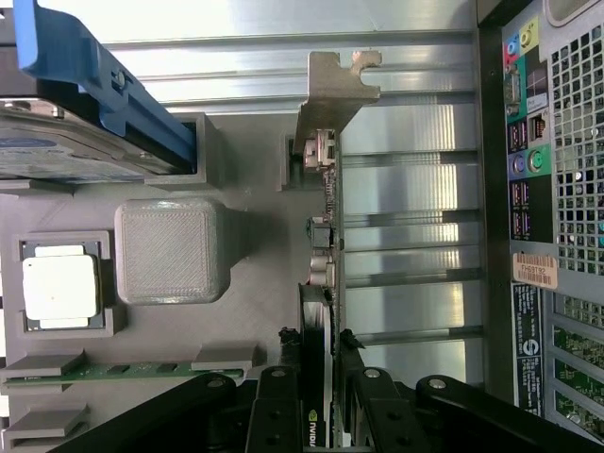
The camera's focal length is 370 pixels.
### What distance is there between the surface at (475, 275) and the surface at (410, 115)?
11.6 cm

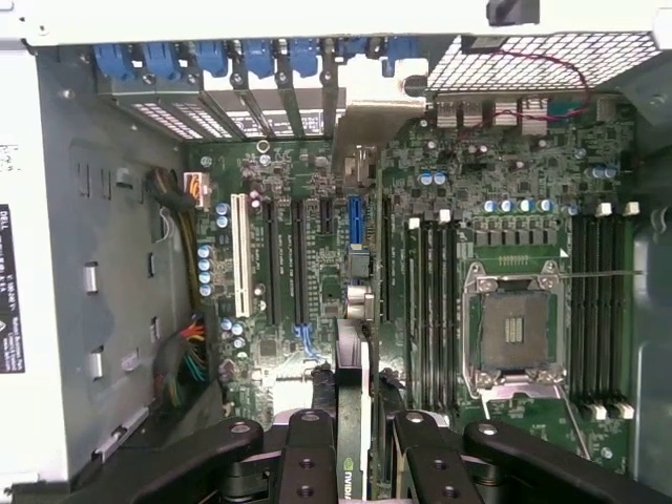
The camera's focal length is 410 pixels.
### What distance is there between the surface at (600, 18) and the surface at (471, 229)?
16.8 cm

